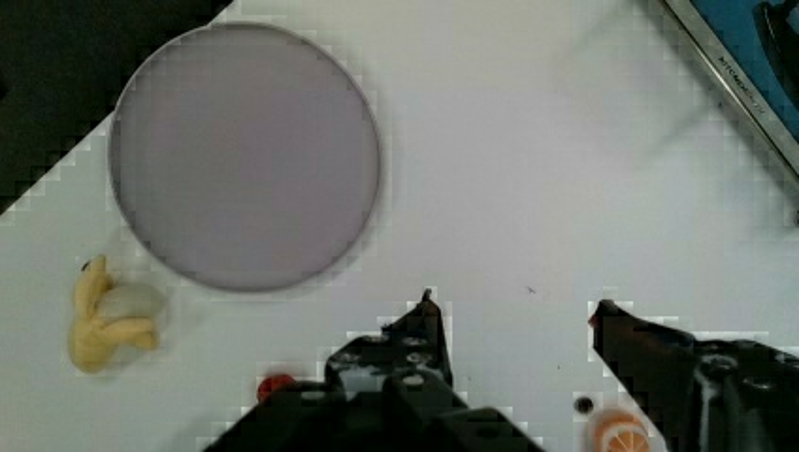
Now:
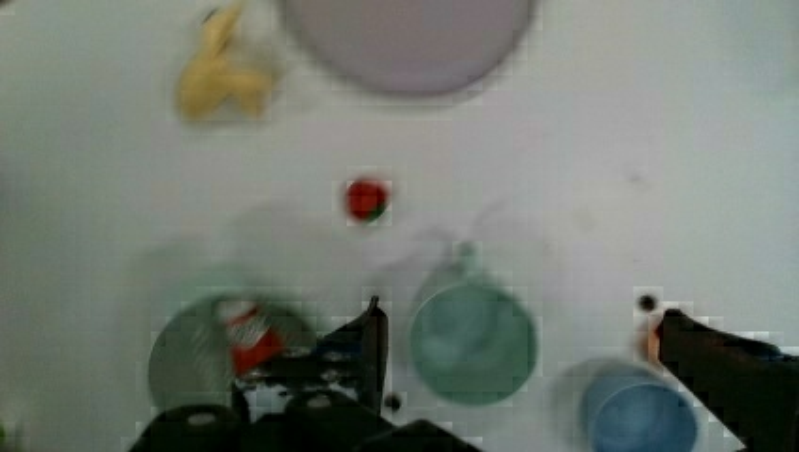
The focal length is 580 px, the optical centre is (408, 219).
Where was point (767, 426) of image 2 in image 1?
on the gripper
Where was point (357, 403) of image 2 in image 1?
on the gripper
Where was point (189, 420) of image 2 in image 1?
on the gripper
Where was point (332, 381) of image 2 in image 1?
on the gripper
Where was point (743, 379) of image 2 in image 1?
on the gripper
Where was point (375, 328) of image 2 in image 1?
on the gripper
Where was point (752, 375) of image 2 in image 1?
on the gripper
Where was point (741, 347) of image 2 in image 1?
on the gripper
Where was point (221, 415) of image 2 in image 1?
on the gripper
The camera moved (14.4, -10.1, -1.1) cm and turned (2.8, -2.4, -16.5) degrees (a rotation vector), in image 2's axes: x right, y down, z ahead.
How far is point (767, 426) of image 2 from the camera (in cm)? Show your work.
Match in image 1: it moves with the camera, so can't triangulate
Depth ≈ 12.2 cm
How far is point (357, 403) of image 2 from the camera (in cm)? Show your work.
Match in image 1: it moves with the camera, so can't triangulate
Depth ≈ 10.3 cm
